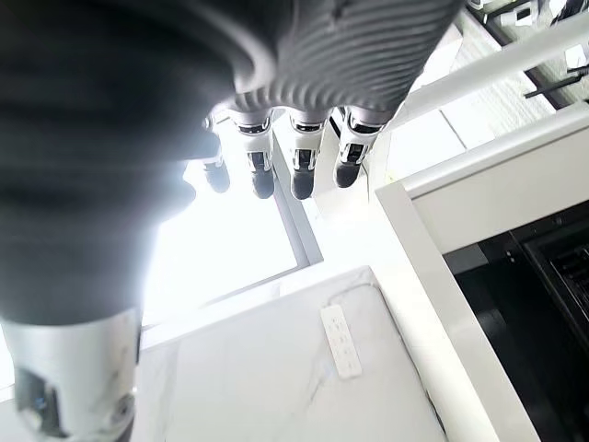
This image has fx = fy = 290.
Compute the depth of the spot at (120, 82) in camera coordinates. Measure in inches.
approximately 2 in
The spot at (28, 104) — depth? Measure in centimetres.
approximately 4 cm
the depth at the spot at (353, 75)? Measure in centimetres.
approximately 8 cm
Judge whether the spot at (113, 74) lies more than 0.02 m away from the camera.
yes
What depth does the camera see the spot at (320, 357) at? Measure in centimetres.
approximately 87 cm
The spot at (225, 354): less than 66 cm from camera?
no
